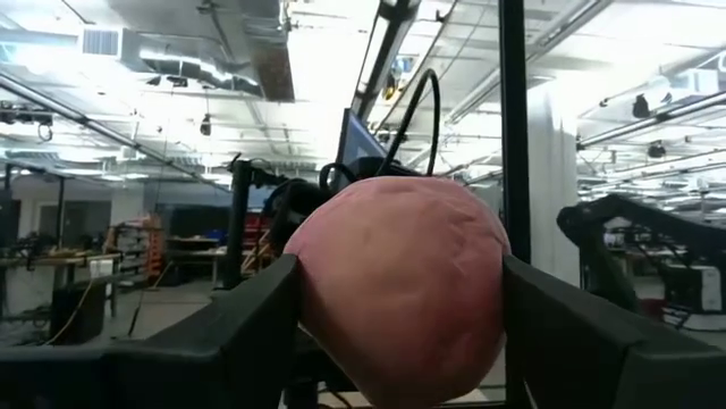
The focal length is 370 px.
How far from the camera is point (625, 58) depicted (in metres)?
3.434

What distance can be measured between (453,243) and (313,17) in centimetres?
334.3

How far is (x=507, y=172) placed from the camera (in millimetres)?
613

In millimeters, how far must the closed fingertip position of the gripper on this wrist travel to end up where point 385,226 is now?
19

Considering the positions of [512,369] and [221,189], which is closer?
[512,369]

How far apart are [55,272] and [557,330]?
438.6 cm

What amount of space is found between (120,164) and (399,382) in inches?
220.69

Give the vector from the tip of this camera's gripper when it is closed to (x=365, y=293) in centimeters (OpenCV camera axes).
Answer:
(-1.0, 0.3, -1.7)

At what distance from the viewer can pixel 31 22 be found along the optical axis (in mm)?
2973

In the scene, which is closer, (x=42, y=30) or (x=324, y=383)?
(x=324, y=383)

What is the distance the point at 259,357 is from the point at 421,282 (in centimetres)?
4.1

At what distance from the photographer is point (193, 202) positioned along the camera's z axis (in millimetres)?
4916

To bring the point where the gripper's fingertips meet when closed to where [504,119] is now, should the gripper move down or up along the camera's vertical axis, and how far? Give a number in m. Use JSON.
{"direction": "up", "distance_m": 0.167}

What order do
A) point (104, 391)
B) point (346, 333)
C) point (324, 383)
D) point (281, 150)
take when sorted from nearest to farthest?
point (104, 391)
point (346, 333)
point (324, 383)
point (281, 150)

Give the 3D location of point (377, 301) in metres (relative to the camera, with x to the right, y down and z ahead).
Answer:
(0.003, 0.023, 0.092)

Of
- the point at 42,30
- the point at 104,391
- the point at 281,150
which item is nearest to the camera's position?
the point at 104,391

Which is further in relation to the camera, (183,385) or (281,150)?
(281,150)

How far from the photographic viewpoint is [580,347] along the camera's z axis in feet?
0.226

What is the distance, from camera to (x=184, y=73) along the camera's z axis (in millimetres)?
3436

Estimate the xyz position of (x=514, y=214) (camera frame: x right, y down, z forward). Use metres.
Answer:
(0.247, 0.010, 0.610)

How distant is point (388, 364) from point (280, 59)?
366.4cm

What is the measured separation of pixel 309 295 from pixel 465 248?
0.044 metres

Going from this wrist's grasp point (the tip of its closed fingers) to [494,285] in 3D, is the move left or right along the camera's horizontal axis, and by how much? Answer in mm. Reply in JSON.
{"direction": "right", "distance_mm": 24}

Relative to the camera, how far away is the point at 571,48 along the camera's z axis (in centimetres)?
329.1

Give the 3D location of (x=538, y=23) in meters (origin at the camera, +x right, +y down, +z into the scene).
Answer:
(1.386, -1.485, 2.933)

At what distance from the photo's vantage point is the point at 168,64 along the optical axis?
3362mm

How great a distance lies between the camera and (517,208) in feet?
2.005
